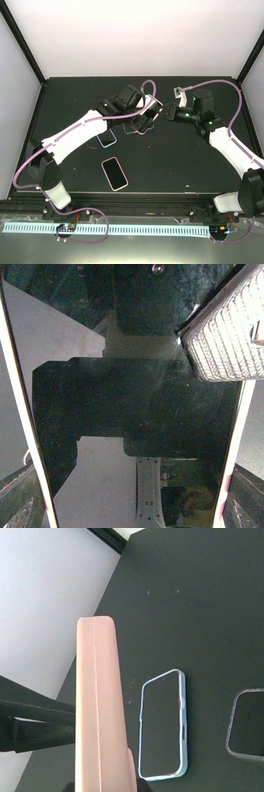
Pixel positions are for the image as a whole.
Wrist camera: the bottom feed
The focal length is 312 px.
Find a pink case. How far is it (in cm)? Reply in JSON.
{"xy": [98, 727], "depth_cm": 8.3}
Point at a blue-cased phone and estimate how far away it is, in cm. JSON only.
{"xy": [164, 725], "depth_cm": 41.7}
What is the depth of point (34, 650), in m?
0.748
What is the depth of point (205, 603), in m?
0.460
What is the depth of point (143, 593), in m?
0.613
